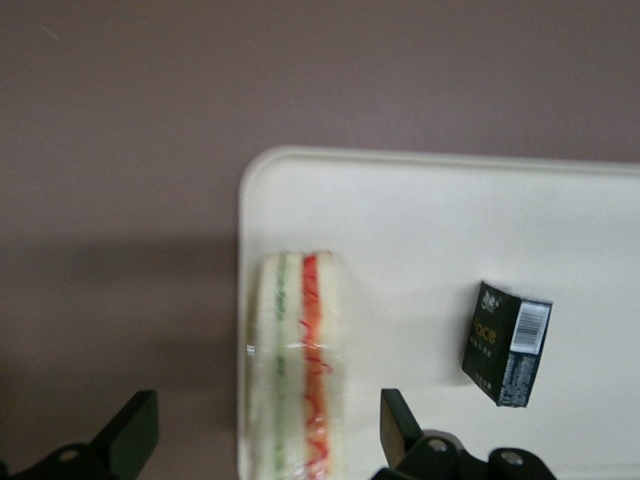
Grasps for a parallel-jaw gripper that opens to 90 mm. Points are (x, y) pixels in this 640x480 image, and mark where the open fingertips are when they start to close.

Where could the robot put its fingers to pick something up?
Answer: [[467, 388], [536, 290]]

